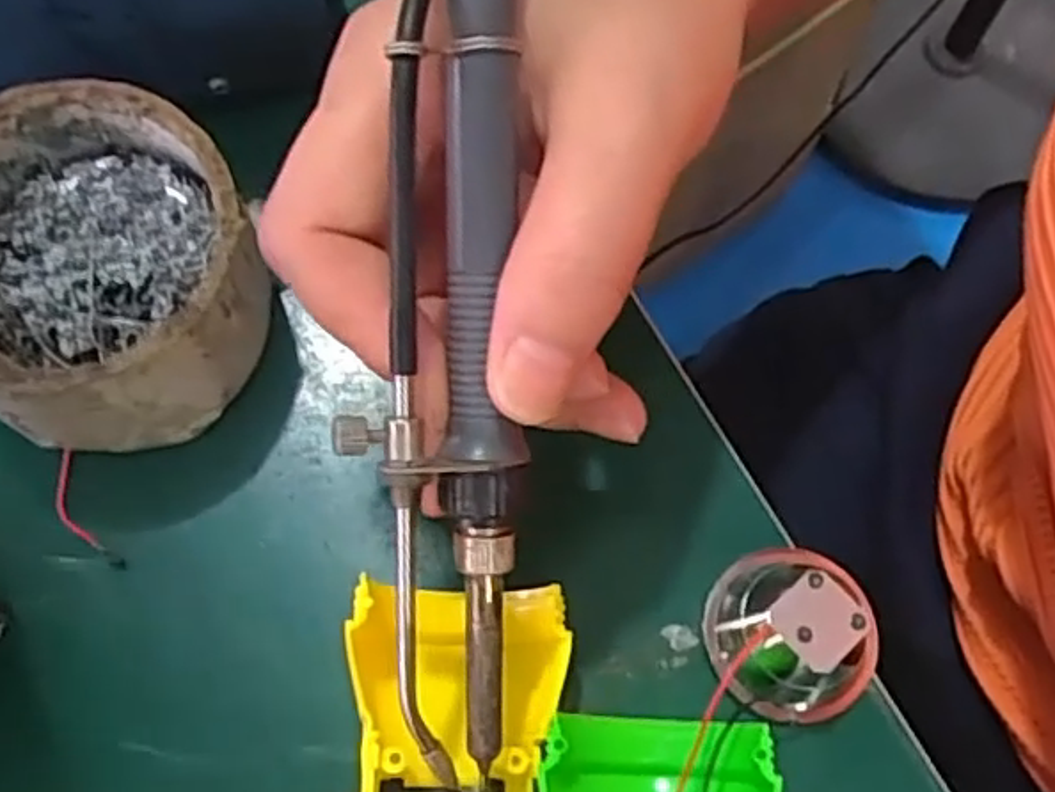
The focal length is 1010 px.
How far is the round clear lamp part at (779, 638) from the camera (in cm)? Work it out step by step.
Opposite edges: (792, 548), (792, 726)
Actual span ≈ 4.4 cm
Apparent span = 726 - 548 = 178 px
Distance from the camera = focal length × actual span / apparent span = 1010 × 4.4 / 178 = 25.0 cm
